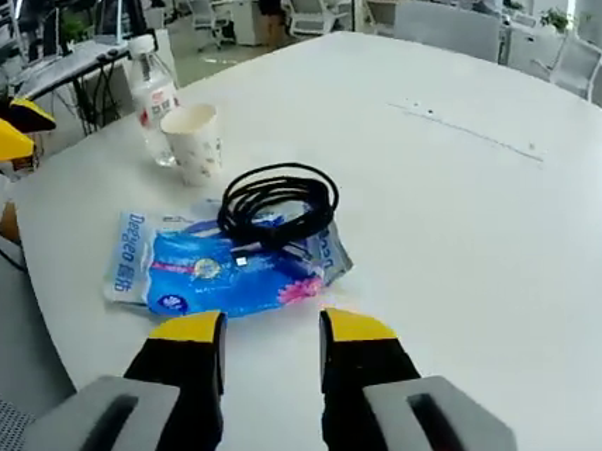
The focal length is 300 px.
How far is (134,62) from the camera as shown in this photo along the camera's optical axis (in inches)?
10.56

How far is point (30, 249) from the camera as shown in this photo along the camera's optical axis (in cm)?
25.6

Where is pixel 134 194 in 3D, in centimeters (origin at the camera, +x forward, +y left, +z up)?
(32.6, 20.6, 3.4)

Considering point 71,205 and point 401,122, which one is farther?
point 401,122

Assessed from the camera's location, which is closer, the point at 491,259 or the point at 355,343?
the point at 355,343

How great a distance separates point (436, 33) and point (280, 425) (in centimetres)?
121.6

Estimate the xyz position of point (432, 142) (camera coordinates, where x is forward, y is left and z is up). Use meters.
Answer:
(0.385, -0.191, 0.111)

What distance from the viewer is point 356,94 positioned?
505mm

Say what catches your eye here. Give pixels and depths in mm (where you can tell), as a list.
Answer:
- table (504, 217): 279 mm
- cable (276, 203)

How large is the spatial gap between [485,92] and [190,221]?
0.664 metres

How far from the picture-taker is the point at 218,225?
0.265 metres

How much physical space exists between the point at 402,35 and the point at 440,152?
34.35 inches

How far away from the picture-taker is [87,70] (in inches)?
14.81

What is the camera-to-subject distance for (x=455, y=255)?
253 mm

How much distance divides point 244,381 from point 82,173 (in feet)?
1.292

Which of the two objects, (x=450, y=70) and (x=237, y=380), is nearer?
(x=237, y=380)

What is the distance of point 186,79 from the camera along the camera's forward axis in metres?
2.740

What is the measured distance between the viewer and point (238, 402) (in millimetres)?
174
